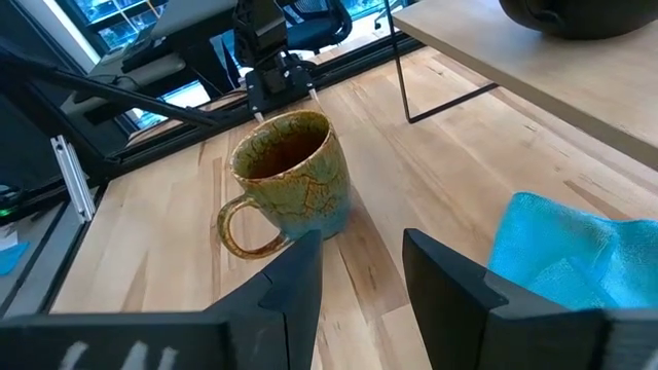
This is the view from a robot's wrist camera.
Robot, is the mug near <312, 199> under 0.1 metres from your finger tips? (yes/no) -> No
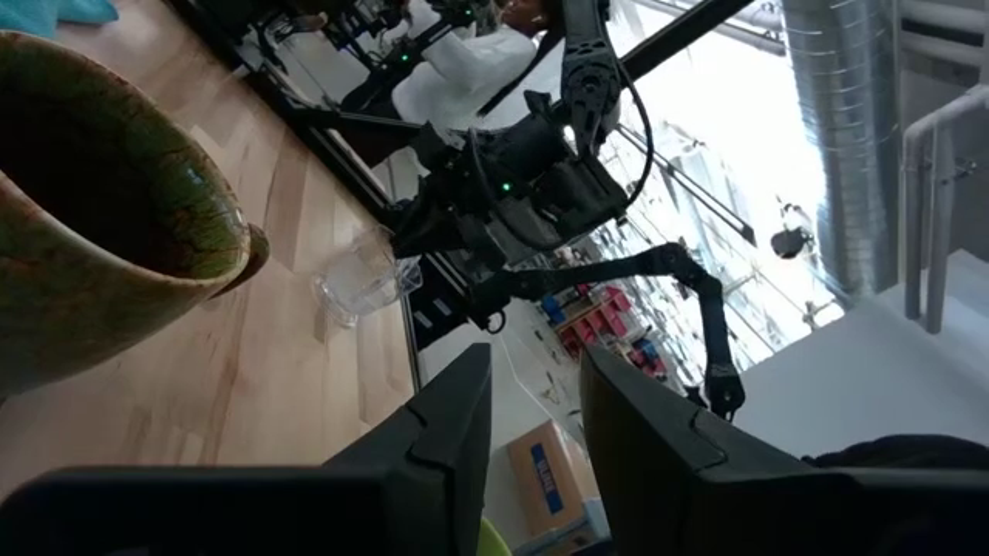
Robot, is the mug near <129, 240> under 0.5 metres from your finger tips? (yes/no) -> Yes
